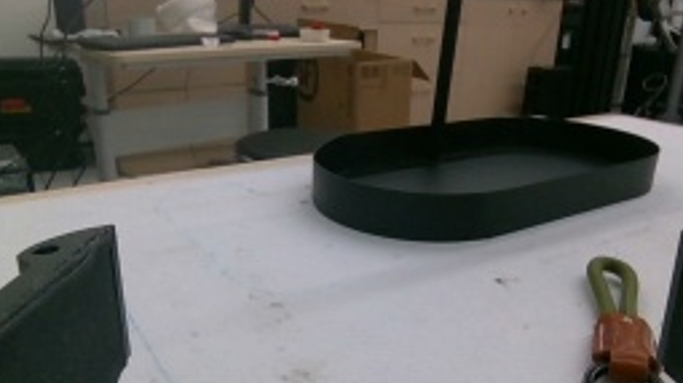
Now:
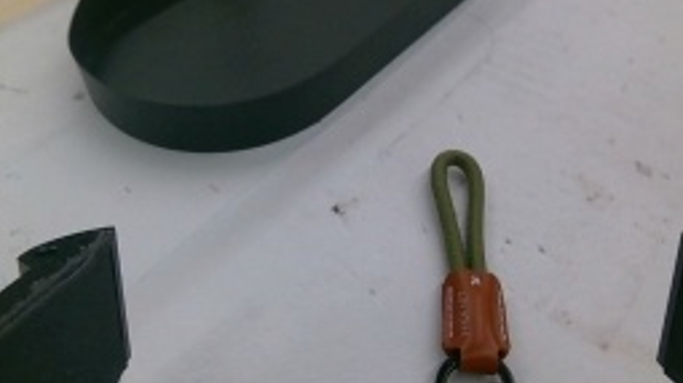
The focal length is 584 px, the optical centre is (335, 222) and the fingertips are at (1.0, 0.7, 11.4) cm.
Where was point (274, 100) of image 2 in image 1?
[458, 202]
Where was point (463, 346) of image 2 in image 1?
[613, 350]
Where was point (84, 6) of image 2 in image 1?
[328, 147]
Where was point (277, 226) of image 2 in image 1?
[446, 281]
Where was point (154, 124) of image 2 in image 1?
[361, 207]
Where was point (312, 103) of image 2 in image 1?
[484, 221]
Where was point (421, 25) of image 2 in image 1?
[585, 201]
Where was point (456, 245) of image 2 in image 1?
[609, 304]
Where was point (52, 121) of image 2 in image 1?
[282, 209]
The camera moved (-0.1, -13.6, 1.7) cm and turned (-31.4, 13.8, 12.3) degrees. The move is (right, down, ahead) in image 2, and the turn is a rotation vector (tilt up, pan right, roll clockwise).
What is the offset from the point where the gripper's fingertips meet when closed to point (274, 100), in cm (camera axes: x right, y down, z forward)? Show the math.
Match in image 1: (458, 202)
Lens distortion: small
With the camera's turn undone = (458, 202) rotated by (31.4, -13.8, -12.3) degrees = (275, -173)
Disparity in y = -173 - 100 = -273 px
Pixels from centre = -173 - 222 = -395 px
Depth = (focal length × move down - pixels from centre × move ahead) / disparity = (584 × (-13.6) - (-395) × 1.7) / (-273) = (-7942.4 - (-671.5)) / (-273) = -7270.9 / (-273) = 26.6 cm
Right of the camera = (x - centre x) × depth / focal length = (274 - 335) × 26.6 / 584 = -2.8 cm
Down from the camera = (y - centre y) × depth / focal length = (100 - 222) × 26.6 / 584 = -5.6 cm
Offset = (right, down, depth) - fingertips = (-2.8, -5.6, 26.6) - (1.0, 0.7, 11.4) = (-3.8, -6.3, 15.2) cm
Between the fingers? no
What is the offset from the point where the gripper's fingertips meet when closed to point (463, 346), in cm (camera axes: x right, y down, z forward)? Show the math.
Match in image 1: (613, 350)
Lens distortion: small
With the camera's turn undone = (613, 350) rotated by (31.4, -13.8, -12.3) degrees = (449, -23)
Disparity in y = -23 - 346 = -369 px
Pixels from centre = -23 - 222 = -245 px
Depth = (focal length × move down - pixels from centre × move ahead) / disparity = (584 × (-13.6) - (-245) × 1.7) / (-369) = (-7942.4 - (-416.5)) / (-369) = -7525.9 / (-369) = 20.4 cm
Right of the camera = (x - centre x) × depth / focal length = (463 - 335) × 20.4 / 584 = 4.5 cm
Down from the camera = (y - centre y) × depth / focal length = (346 - 222) × 20.4 / 584 = 4.3 cm
Offset = (right, down, depth) - fingertips = (4.5, 4.3, 20.4) - (1.0, 0.7, 11.4) = (3.5, 3.6, 9.0) cm
Between the fingers? no
